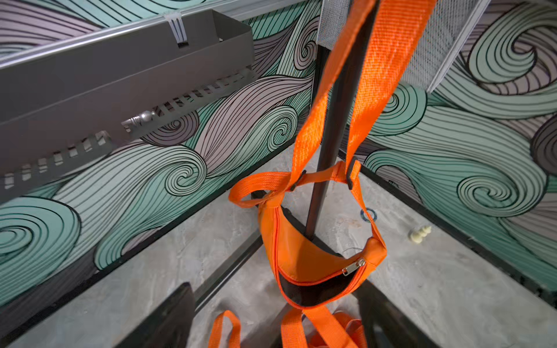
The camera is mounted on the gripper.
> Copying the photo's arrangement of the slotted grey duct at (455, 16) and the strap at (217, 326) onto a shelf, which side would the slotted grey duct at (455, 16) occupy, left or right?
right
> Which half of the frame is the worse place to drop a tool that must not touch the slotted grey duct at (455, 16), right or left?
right
